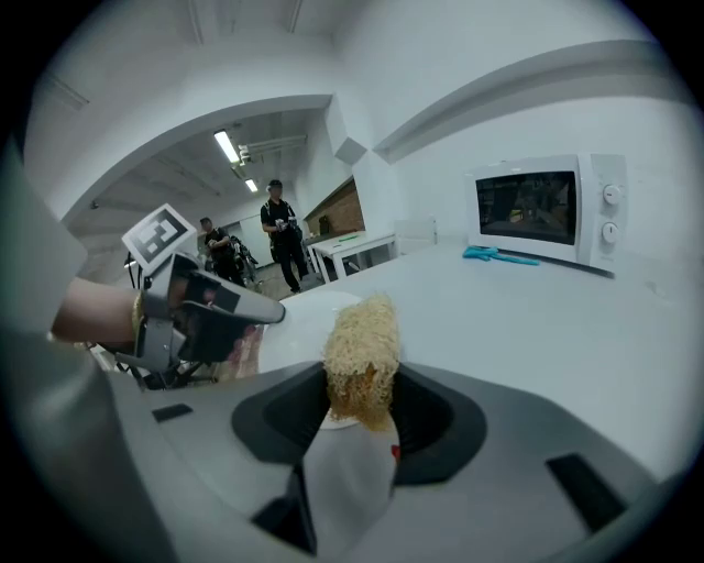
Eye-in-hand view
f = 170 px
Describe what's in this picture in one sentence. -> A gripper holds a rough tan block over a white table, with a second gripper at the left, a microwave on the right and two people in dark clothes in the background.
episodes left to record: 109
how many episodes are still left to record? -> 109 episodes
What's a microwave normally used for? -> It's used for heating up food and drinks quickly.
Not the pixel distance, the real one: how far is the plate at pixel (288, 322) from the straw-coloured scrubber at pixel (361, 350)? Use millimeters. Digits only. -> 115
